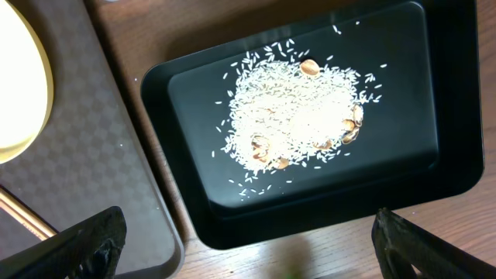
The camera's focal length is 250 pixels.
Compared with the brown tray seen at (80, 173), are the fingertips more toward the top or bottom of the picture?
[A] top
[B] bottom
B

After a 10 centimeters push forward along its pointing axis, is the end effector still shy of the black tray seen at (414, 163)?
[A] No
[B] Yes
B

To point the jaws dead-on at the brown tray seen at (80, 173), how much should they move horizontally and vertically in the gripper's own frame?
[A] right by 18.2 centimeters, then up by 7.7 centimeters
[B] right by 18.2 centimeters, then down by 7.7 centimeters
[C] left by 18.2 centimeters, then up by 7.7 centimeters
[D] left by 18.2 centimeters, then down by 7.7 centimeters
D

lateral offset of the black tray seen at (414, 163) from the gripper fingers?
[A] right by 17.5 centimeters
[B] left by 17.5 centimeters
A

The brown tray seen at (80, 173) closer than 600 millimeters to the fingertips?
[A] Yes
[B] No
A

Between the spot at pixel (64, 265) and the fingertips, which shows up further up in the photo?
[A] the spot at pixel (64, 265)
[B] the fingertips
B

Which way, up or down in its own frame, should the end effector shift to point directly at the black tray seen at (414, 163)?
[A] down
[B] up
A

